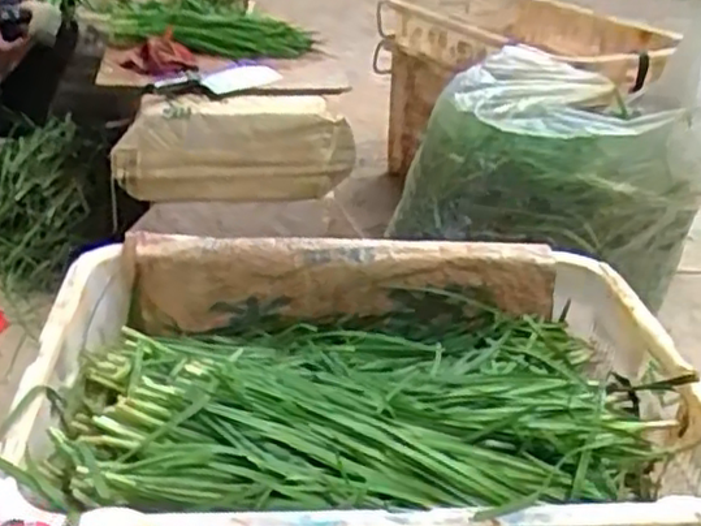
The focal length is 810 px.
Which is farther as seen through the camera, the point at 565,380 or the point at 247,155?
the point at 247,155

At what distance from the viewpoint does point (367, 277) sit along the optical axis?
3.486 feet

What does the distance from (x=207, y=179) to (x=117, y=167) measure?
0.556 ft

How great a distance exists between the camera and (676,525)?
0.655m

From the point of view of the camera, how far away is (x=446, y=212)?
1384mm

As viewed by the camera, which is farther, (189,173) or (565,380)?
(189,173)

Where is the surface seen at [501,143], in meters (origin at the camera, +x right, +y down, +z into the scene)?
(0.234, -0.184, 1.255)

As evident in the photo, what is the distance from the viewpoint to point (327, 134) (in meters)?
1.572

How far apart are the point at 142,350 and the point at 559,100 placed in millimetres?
885

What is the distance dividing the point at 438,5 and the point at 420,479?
6.091 feet

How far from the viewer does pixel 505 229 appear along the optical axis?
130.6cm

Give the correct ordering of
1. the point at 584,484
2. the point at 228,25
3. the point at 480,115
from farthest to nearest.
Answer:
the point at 228,25
the point at 480,115
the point at 584,484

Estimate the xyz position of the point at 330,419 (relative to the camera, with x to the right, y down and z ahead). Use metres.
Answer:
(-0.019, 0.155, 0.799)

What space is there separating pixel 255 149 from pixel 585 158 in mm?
648

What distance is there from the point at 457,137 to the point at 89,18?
4.228ft

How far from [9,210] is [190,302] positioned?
90.5 cm

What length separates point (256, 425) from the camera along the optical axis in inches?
28.97

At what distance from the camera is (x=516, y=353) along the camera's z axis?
1.008 meters

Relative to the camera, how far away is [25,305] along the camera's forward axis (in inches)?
62.49

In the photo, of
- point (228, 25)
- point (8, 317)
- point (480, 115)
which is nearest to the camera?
point (480, 115)

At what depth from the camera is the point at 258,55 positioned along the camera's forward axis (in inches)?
74.29

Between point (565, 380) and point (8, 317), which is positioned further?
point (8, 317)

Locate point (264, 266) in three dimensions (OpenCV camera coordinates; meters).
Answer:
(-0.110, 0.004, 1.038)
